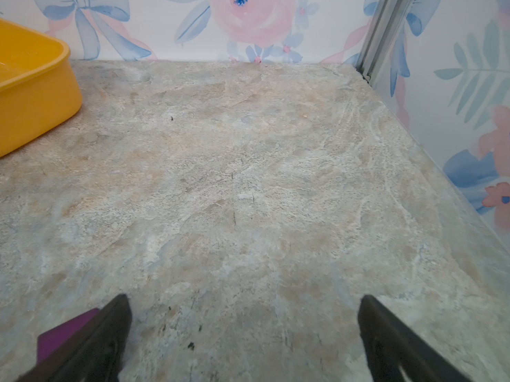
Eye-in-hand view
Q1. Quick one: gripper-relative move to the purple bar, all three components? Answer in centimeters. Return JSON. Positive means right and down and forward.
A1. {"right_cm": -12.2, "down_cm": 6.0, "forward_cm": 2.1}

